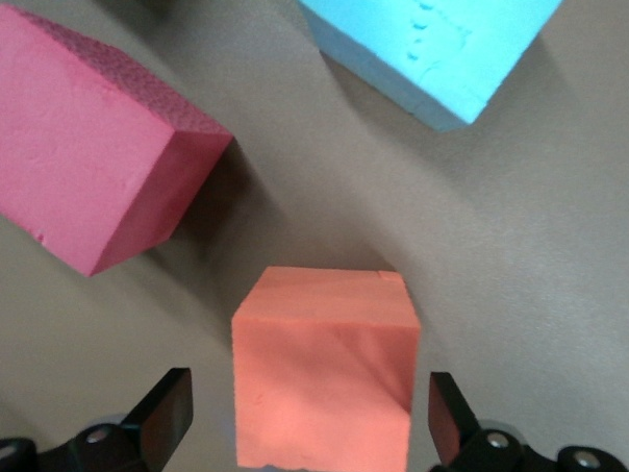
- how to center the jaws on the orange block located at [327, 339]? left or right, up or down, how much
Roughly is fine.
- 1 cm right and 3 cm up, then it's aligned.
